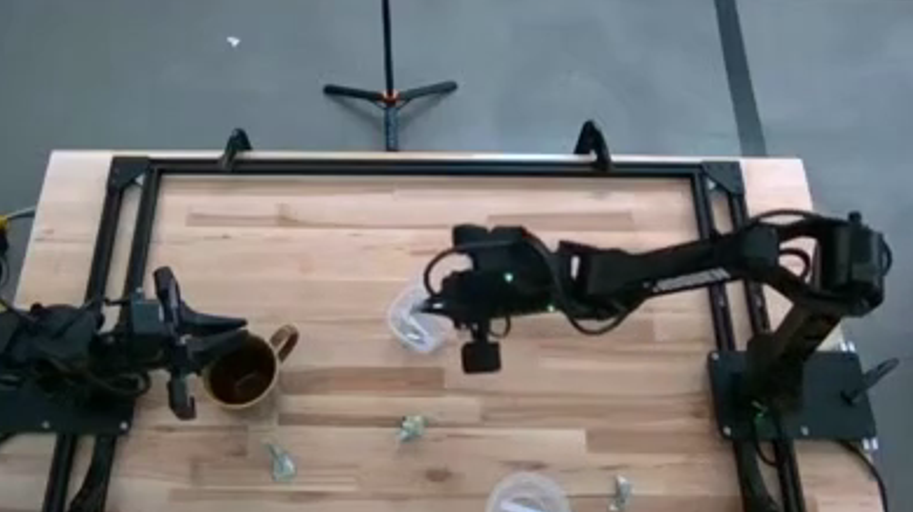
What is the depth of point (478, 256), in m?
0.958
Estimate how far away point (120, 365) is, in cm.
84.8
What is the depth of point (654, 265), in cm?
78.8
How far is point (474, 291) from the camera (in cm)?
89.0
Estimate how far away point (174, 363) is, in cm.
84.8
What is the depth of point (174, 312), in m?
0.891
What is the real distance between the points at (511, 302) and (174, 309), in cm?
40.4
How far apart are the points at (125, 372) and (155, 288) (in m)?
0.104
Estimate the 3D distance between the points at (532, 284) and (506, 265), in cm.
4.7
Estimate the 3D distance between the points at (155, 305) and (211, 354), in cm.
10.0
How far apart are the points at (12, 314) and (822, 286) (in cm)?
86.2
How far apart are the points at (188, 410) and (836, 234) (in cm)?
69.0
